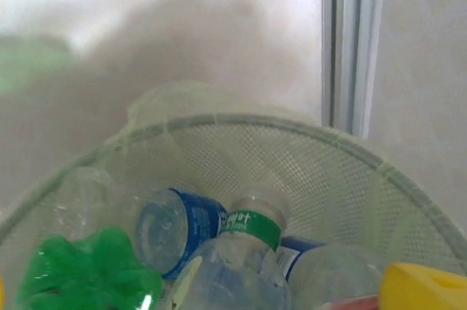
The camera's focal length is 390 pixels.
Find the gripper-frame vertical offset from the pointing axis to the green bottle at pixel (86, 296).

0.049 metres down

Looking down the gripper's axis, how far ahead of the tips is the green label at pixel (252, 223)?

~0.142 metres

What's the sideways correction so the jaws line up with the green label at pixel (252, 223)?

0.040 metres to the right

Give the horizontal offset in the image from the fingertips to the blue label at pixel (205, 213).

0.010 metres to the right

Which way is the green bottle at pixel (86, 296) from the fingertips, left or right, and how far?

0.041 metres to the left

